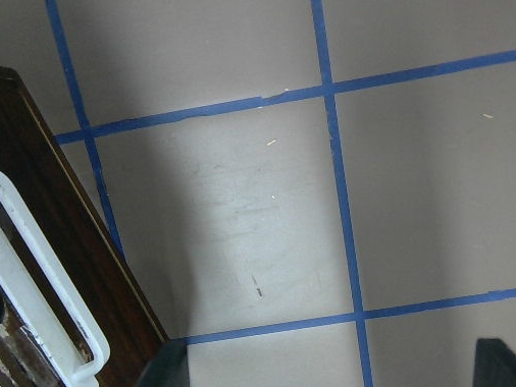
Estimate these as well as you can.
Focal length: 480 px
Question: I want to know the distance between the gripper fingertips and the handle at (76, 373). No need to be exact. Reply in plain English.
Answer: I estimate 26 centimetres.

